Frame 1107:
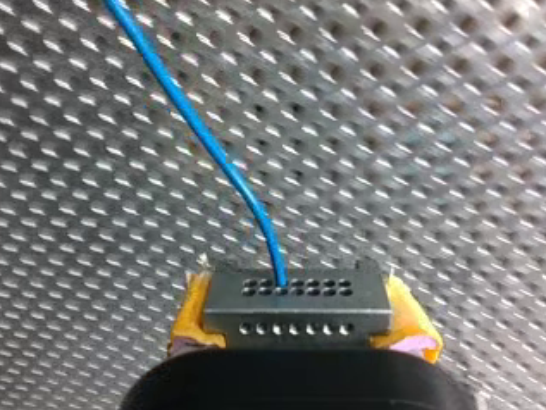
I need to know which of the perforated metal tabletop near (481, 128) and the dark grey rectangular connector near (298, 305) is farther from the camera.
The perforated metal tabletop.

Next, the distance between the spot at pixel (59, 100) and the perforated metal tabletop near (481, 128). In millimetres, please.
226 mm.

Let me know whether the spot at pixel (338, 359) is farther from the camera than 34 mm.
Yep.

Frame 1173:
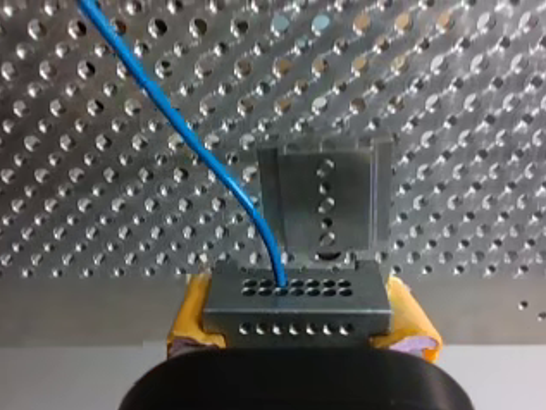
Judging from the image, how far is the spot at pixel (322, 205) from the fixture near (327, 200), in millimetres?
3 mm.

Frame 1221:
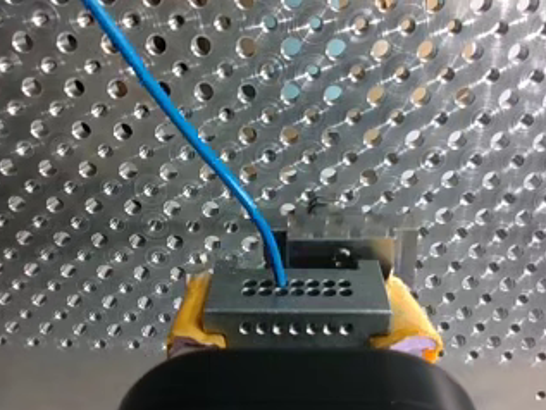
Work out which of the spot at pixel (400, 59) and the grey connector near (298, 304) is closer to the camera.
The grey connector near (298, 304).

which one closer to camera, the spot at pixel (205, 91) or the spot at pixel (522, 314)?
The spot at pixel (205, 91).

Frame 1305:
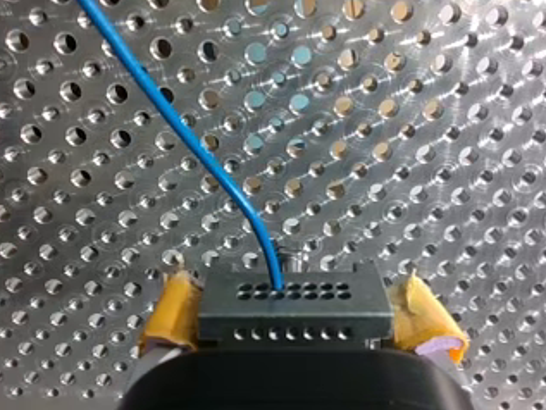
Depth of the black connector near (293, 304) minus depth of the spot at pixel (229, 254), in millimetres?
-152 mm.

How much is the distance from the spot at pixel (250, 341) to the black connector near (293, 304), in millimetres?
12 mm.

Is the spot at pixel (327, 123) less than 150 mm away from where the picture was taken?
Nope.

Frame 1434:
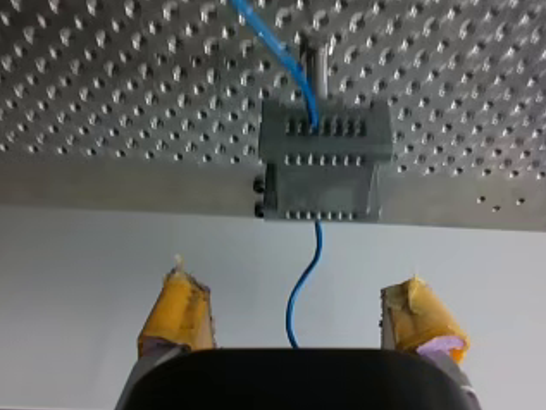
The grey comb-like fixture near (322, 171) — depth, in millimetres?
216 mm.

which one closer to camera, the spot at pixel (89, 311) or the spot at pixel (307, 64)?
The spot at pixel (307, 64).

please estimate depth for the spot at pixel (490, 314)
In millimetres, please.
546 mm.

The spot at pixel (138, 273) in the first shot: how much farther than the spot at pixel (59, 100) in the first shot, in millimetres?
56 mm.

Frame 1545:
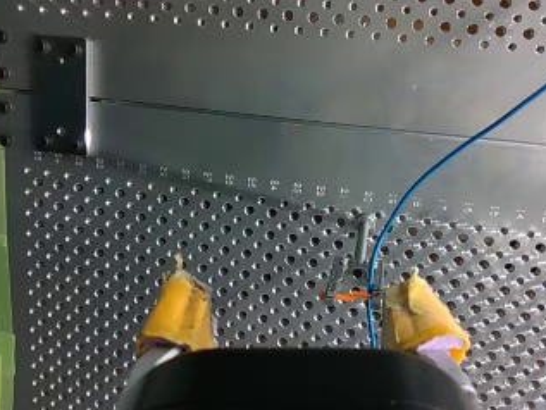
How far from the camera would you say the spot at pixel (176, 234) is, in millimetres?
470 mm.

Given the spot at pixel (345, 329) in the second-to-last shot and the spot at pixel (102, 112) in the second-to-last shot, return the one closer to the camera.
The spot at pixel (102, 112) in the second-to-last shot.

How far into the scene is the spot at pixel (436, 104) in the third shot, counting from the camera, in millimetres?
242 mm.

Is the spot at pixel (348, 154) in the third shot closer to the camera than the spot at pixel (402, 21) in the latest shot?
Yep.

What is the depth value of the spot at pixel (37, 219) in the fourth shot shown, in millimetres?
258 mm.

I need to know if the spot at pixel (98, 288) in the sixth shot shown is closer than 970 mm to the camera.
Yep.

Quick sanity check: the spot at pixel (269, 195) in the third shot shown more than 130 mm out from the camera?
Yep.

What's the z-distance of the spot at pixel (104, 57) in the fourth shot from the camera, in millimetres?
229 mm.

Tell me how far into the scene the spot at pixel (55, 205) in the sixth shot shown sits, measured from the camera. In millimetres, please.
489 mm.

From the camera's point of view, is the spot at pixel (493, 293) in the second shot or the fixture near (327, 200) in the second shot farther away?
The spot at pixel (493, 293) in the second shot.

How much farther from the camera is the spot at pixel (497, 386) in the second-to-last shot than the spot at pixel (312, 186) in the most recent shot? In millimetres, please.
268 mm.

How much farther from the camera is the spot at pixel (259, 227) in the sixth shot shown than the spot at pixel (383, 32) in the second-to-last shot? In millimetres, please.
164 mm.

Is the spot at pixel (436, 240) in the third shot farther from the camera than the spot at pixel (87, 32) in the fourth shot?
Yep.

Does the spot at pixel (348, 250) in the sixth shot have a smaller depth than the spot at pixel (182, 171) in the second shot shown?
Nope.

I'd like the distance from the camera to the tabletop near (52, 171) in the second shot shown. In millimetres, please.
307 mm.

